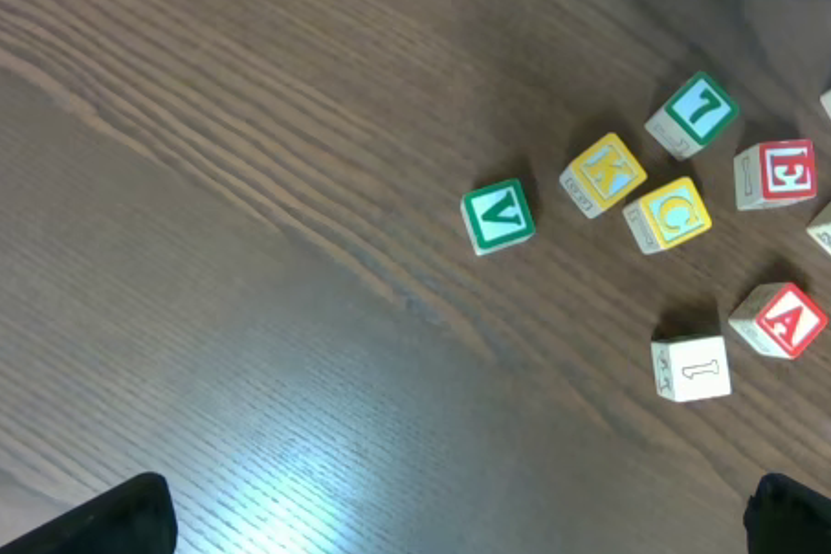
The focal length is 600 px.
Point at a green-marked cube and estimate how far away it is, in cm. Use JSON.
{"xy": [498, 219], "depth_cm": 30.2}
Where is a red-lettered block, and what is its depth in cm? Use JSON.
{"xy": [778, 320], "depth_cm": 30.5}
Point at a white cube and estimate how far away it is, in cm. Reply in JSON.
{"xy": [690, 360], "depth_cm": 30.3}
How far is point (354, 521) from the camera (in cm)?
32.9
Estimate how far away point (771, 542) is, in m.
0.086
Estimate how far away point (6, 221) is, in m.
0.328
